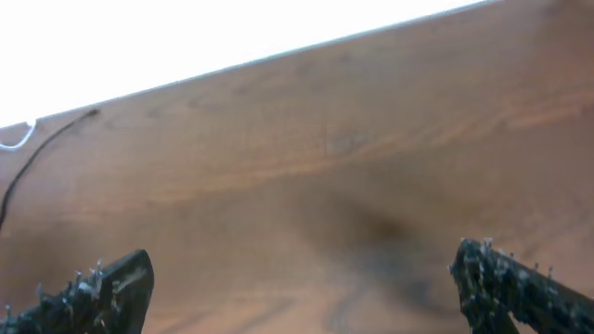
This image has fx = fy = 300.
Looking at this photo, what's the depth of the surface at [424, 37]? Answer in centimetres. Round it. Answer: About 60 cm
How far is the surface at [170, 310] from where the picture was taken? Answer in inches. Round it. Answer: About 15 in
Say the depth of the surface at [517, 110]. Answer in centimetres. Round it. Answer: About 45 cm
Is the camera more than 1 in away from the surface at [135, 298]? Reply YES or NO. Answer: YES
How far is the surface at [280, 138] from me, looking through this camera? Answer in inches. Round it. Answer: About 20 in
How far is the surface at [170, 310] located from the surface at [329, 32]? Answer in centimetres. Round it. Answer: About 58 cm
